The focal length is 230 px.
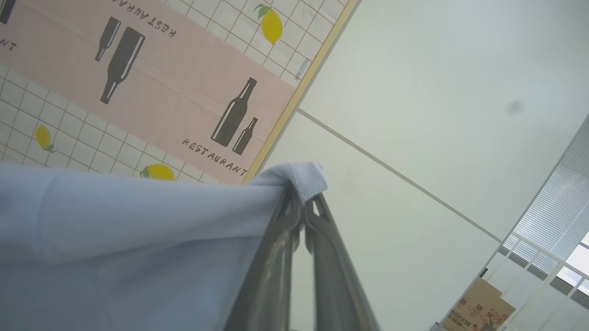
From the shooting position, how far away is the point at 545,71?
2.453ft

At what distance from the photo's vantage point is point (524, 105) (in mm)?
772

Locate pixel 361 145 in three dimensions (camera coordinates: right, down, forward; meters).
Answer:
(0.213, -0.064, 0.727)

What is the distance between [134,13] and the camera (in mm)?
482

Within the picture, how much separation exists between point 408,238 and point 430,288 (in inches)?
11.07

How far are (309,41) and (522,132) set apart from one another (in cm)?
85.4

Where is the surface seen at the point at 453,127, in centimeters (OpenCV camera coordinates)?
(53.5, -12.8, 75.4)

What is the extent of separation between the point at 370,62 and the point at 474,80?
0.37 metres

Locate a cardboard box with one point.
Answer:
[478, 306]

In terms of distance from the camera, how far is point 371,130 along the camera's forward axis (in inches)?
28.20

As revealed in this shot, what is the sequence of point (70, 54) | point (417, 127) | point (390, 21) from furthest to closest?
1. point (417, 127)
2. point (390, 21)
3. point (70, 54)

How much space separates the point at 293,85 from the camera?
0.57 meters

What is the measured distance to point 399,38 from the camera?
0.66 m

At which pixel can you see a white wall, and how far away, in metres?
[437,92], 0.714 metres

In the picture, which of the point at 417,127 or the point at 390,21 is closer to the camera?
the point at 390,21

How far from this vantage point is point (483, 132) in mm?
775

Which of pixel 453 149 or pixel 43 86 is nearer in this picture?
pixel 43 86

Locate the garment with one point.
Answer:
(138,220)

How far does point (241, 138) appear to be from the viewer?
0.58 meters

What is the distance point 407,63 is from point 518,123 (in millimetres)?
503
